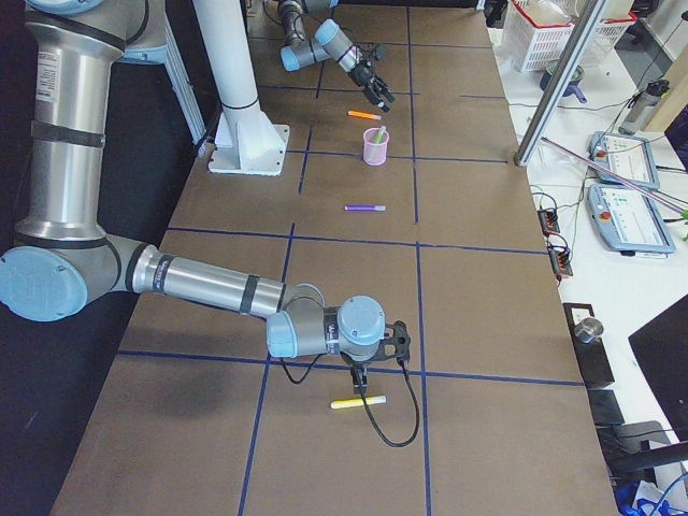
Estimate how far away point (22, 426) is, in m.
0.857
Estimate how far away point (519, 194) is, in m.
1.360
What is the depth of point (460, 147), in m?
1.500
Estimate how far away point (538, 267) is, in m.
1.189
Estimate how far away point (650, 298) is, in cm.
125.1
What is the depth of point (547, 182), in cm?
154.3
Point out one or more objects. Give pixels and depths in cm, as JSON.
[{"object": "aluminium frame post", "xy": [571, 55], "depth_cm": 109.9}, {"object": "metal rod green tip", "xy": [684, 213], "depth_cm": 135.9}, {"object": "purple highlighter pen", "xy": [347, 208], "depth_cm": 131.9}, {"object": "small metal cup", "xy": [589, 329], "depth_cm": 109.3}, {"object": "grey water bottle", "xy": [642, 105], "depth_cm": 158.3}, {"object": "white plastic basket red rim", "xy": [536, 33], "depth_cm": 180.2}]
